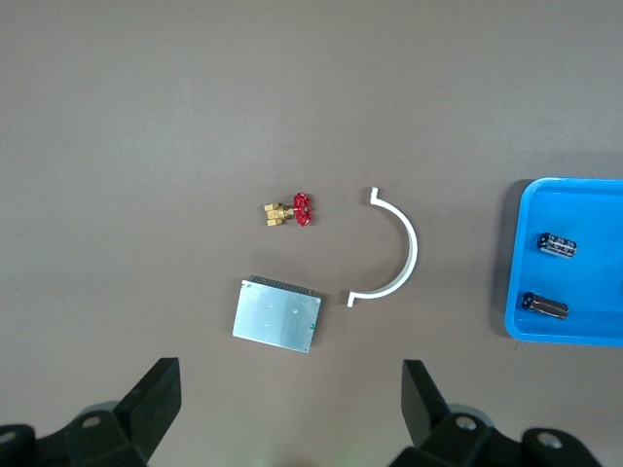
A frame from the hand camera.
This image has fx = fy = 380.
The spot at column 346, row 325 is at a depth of 65cm.
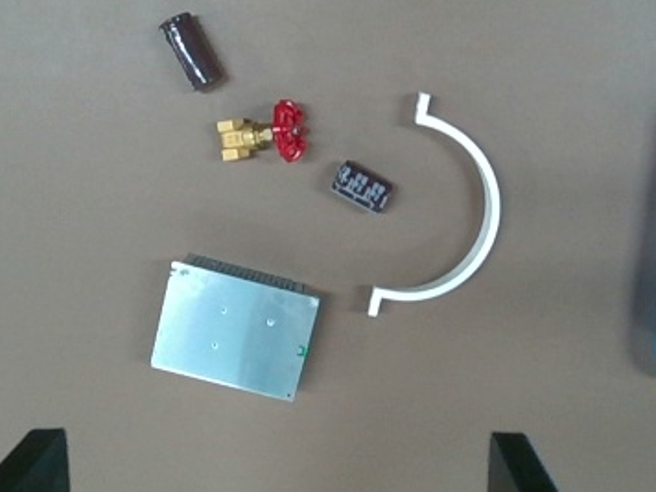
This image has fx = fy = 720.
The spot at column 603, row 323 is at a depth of 66cm.
